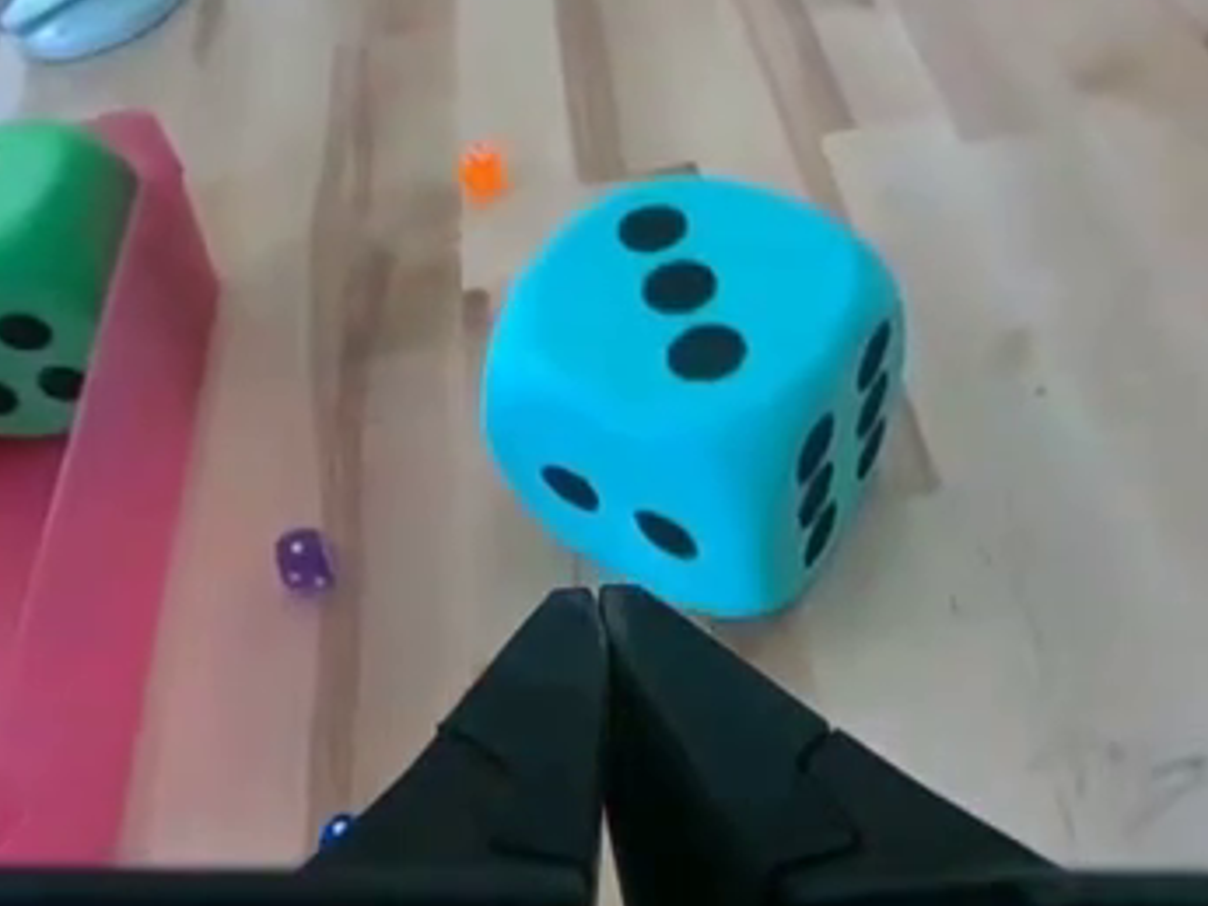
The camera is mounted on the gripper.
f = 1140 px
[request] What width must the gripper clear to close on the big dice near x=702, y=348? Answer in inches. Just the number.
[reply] 3.9
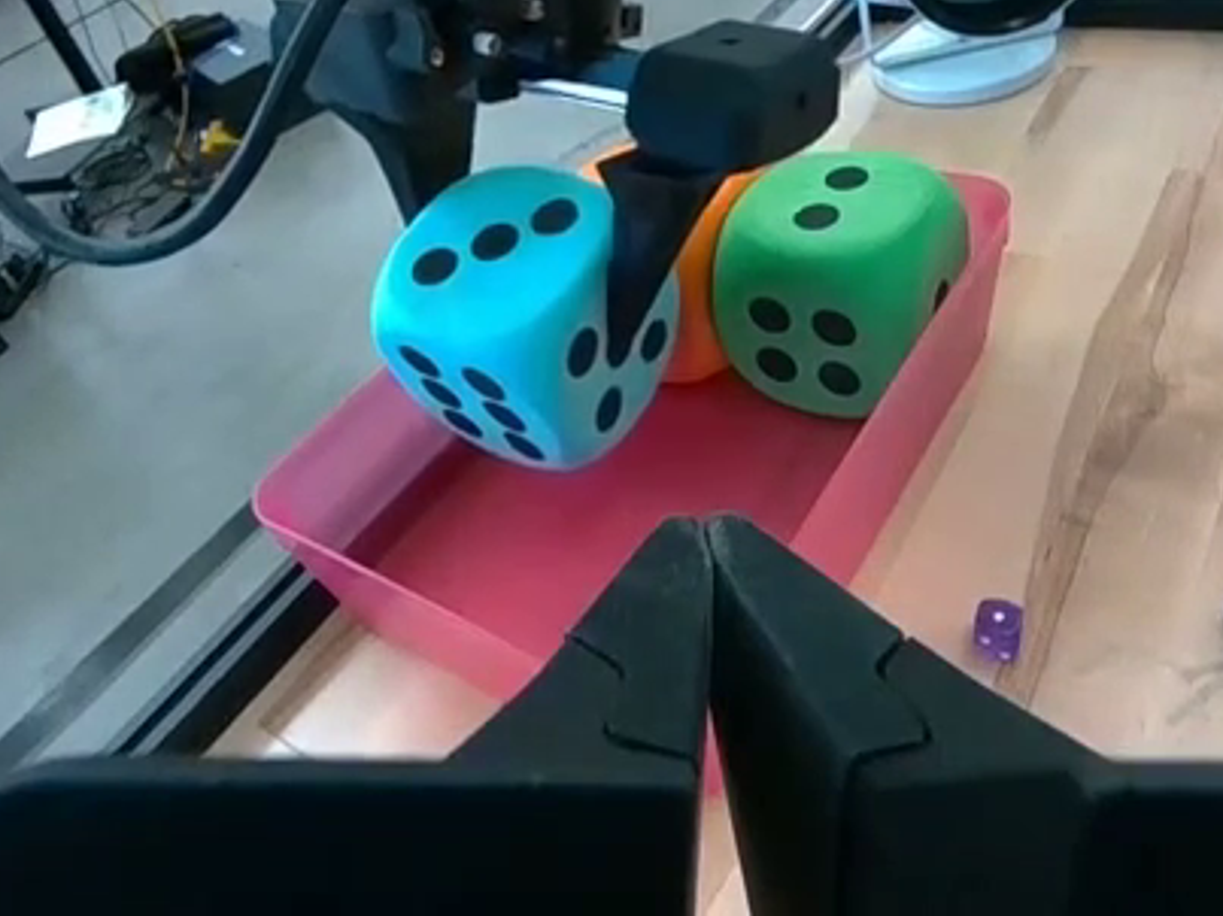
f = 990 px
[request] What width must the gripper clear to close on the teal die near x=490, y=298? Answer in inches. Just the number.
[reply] 4.1
